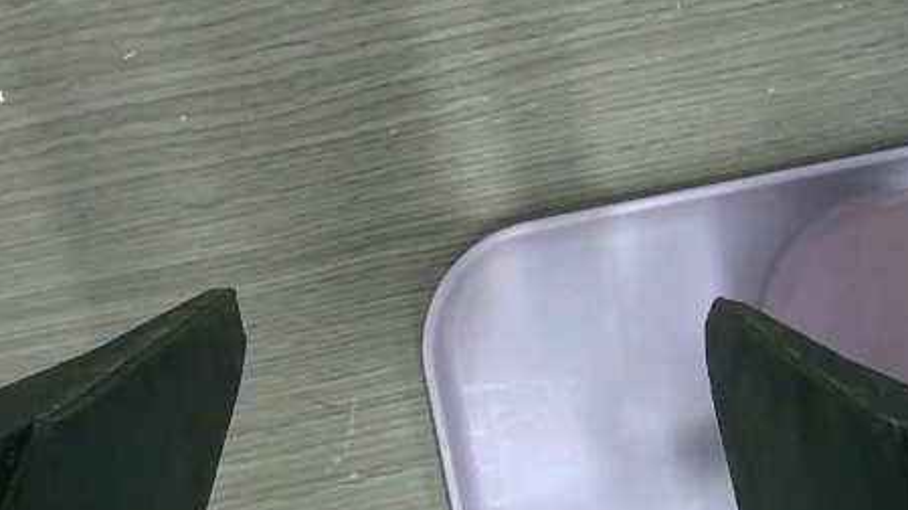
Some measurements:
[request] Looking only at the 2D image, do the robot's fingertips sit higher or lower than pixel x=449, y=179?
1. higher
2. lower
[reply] 2. lower
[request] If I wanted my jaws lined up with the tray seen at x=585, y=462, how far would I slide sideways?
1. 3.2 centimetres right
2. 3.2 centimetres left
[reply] 1. 3.2 centimetres right
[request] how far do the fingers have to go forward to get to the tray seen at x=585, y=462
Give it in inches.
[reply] 0.5 inches
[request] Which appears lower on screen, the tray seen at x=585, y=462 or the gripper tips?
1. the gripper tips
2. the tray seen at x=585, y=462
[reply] 2. the tray seen at x=585, y=462
